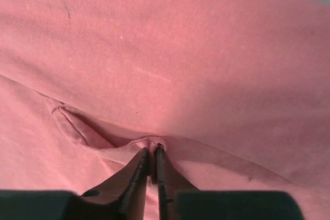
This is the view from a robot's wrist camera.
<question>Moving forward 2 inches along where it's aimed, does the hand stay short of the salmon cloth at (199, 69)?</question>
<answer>no</answer>
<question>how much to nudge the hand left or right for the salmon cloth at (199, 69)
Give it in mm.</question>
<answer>right: 28</answer>
